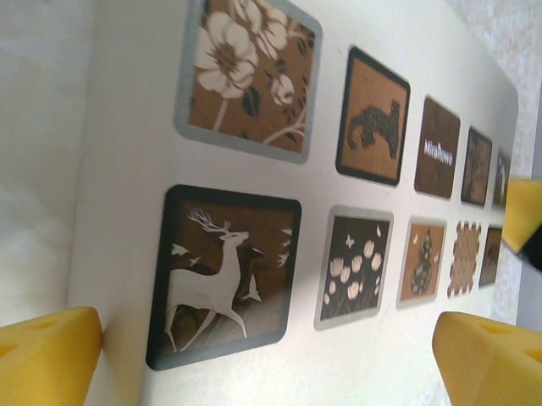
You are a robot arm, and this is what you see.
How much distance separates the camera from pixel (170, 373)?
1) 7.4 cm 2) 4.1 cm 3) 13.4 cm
1)
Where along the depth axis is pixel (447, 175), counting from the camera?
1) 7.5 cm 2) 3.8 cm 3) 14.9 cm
3)
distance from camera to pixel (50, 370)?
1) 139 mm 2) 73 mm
2)
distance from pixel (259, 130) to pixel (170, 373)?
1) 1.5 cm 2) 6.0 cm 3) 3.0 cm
2)
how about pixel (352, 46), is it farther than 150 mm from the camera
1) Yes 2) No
2)
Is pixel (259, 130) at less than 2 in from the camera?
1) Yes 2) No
2)
